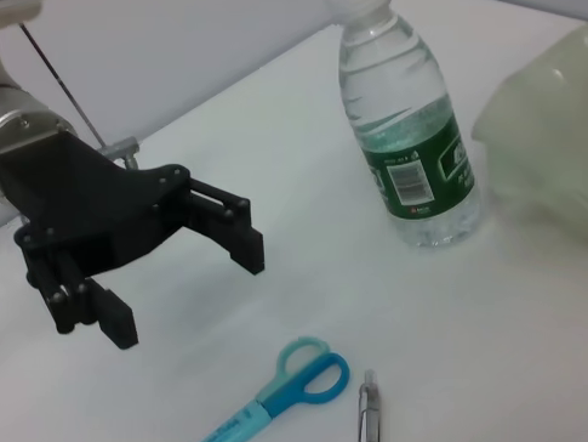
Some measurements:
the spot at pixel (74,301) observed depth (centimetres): 31.5
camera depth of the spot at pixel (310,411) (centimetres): 41.6
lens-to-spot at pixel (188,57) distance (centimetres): 81.8
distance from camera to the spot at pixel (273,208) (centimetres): 60.2
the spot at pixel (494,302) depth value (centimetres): 42.6
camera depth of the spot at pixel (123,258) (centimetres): 34.5
